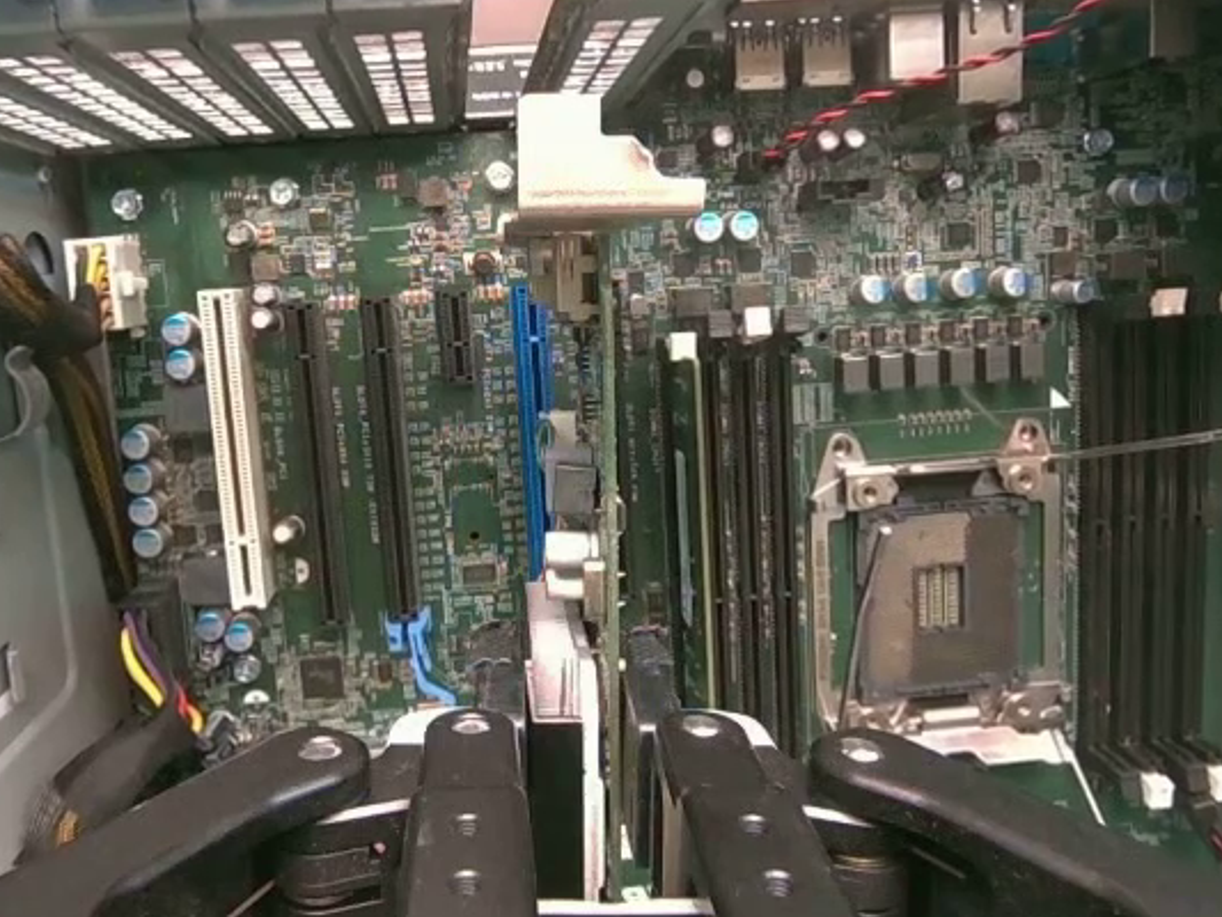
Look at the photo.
(1) Planning a pinch grasp on the open CPU socket: how wide is it, in mm? Leave out the unit.
Solution: 76
(2) Judging from the image, how far is the green motherboard at (x=406, y=519) from the open CPU socket at (x=945, y=599), in mm? Leave out the unit.
Solution: 160
